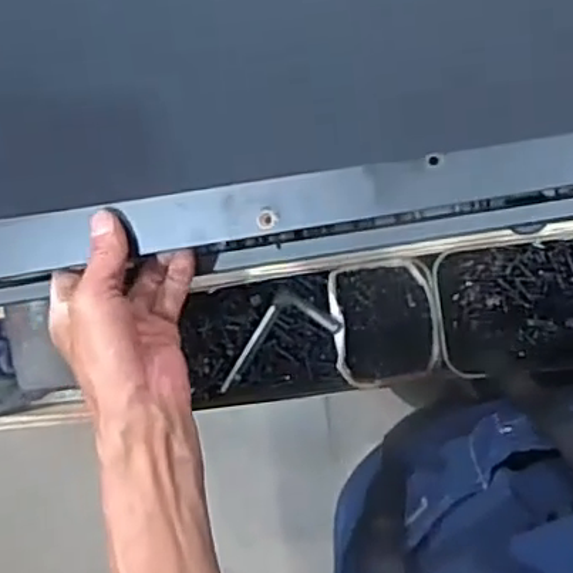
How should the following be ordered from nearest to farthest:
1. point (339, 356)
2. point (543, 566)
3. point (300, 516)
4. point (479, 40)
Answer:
point (543, 566)
point (479, 40)
point (339, 356)
point (300, 516)

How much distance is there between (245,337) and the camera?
84.7 centimetres

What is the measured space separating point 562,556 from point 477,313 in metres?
0.45

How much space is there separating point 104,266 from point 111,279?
0.01 m

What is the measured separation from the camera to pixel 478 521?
485mm

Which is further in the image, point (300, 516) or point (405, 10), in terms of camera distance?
point (300, 516)

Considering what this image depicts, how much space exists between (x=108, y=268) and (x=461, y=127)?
0.26 meters

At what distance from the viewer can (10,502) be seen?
66.48 inches

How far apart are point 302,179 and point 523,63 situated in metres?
0.17

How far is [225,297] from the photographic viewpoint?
85.8cm

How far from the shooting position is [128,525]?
0.45 metres

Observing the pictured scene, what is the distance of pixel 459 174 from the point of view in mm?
480

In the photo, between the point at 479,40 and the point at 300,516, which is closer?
the point at 479,40

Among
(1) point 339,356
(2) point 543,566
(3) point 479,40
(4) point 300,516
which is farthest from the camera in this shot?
(4) point 300,516

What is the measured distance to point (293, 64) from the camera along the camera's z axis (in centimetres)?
55.8

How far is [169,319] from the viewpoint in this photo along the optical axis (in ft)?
1.76

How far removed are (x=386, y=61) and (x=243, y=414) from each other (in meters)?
0.99

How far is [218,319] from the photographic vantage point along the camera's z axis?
862mm

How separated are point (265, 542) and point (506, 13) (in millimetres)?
1126

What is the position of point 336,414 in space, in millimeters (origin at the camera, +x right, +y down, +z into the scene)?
(91, 232, 1463)

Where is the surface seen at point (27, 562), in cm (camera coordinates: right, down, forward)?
(-54.7, 58.3, 173.2)

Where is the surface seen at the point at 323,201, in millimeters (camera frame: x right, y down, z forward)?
(23, -52, 493)
